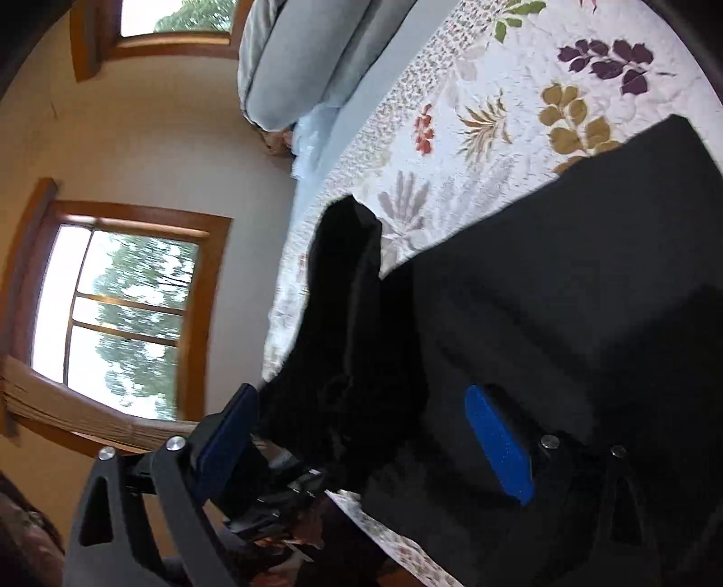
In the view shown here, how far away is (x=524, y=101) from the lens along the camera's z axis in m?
0.156

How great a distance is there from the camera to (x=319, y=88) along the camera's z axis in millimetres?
685

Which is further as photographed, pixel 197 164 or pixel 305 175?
pixel 197 164

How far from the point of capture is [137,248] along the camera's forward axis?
4.643ft

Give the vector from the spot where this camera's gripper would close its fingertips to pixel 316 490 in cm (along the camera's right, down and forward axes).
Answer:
(-4.2, 13.1, 8.3)

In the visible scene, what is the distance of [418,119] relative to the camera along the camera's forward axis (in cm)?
34.7

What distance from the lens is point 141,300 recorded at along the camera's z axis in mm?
1396

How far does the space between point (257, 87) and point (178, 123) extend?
66.37 inches

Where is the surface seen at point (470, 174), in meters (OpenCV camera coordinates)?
(0.107, -0.132, 0.235)

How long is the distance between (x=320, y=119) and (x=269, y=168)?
1.169 meters

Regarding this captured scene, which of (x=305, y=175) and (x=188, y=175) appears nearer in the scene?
(x=305, y=175)

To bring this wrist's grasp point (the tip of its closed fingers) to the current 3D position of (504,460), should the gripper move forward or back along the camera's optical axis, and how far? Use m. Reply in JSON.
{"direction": "back", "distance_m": 0.060}

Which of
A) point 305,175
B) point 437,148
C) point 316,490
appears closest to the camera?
point 316,490

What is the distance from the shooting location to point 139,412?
129.0 cm

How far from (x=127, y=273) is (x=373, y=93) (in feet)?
6.037

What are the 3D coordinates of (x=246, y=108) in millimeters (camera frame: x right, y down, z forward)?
(-419, -728, 751)

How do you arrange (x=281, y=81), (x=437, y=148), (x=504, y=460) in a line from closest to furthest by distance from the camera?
(x=504, y=460) → (x=437, y=148) → (x=281, y=81)

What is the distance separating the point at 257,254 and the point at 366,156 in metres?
1.395

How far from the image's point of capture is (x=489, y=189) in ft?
0.687

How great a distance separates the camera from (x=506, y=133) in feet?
0.604

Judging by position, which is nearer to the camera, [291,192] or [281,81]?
[281,81]

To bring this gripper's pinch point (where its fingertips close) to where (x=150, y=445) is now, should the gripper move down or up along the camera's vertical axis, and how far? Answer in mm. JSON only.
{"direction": "down", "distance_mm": 686}

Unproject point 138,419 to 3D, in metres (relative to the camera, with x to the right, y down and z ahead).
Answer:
(-1.244, 0.621, 1.071)

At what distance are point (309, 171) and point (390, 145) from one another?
67.2cm

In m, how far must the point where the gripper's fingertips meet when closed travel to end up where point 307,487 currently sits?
0.162

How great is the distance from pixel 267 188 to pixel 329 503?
2002 millimetres

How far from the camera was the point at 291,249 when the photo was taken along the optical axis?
1.049m
